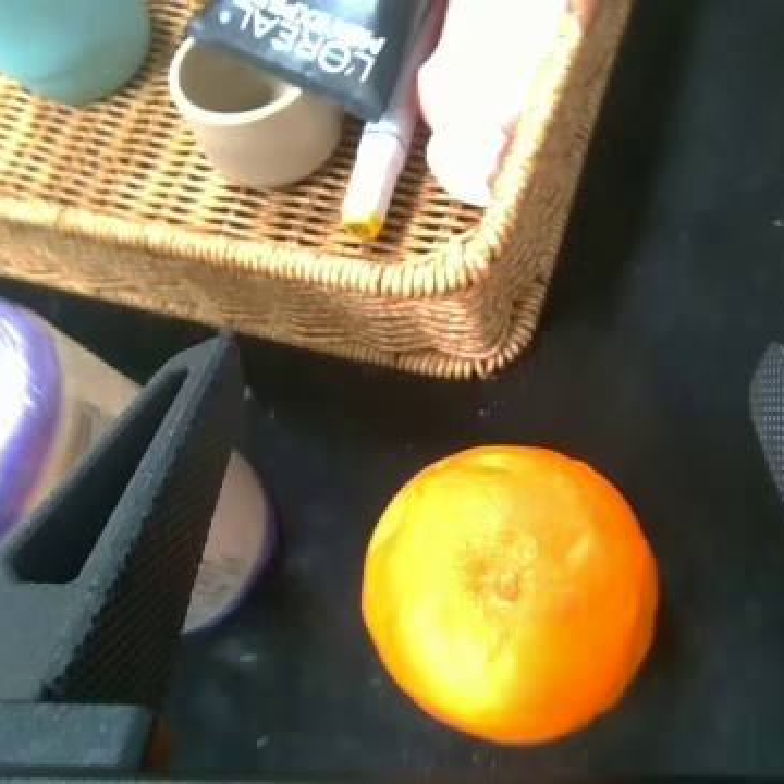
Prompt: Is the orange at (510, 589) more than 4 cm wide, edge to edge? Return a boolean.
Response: true

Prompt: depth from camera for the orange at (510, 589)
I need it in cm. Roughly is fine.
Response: 15 cm

